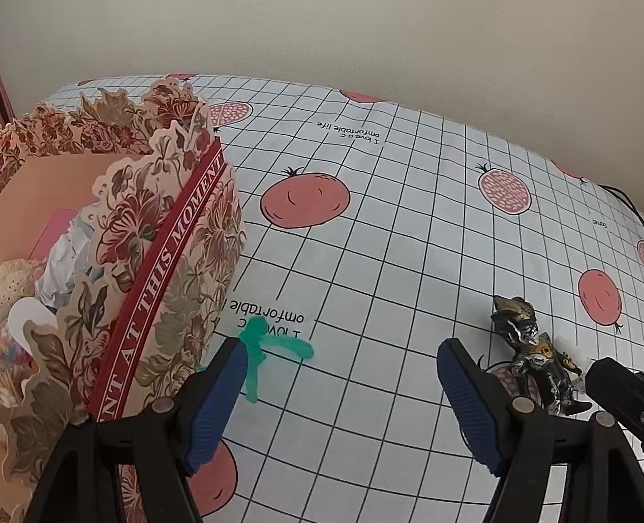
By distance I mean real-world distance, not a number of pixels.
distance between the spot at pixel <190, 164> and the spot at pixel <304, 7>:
367 mm
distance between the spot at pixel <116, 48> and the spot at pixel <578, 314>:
864 mm
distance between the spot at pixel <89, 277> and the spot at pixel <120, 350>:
29 mm
